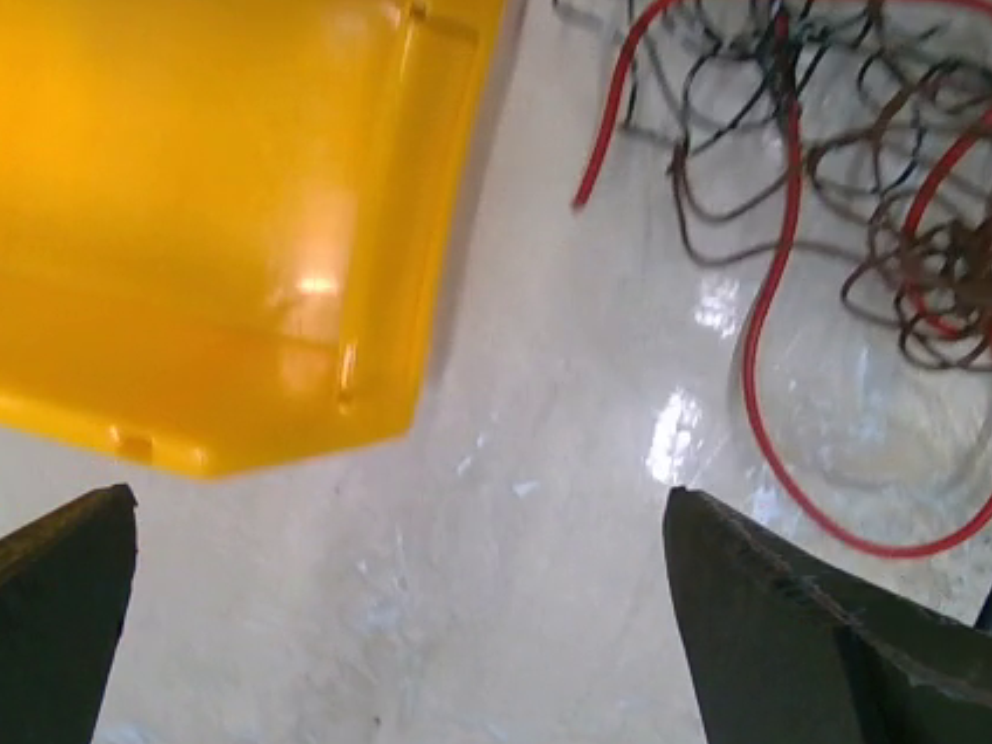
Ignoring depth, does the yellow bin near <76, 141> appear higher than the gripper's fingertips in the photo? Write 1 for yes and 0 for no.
1
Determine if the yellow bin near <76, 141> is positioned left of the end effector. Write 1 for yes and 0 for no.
1
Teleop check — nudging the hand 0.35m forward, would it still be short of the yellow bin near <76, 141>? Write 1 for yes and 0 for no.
0
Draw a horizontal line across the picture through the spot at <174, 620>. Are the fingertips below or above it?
above
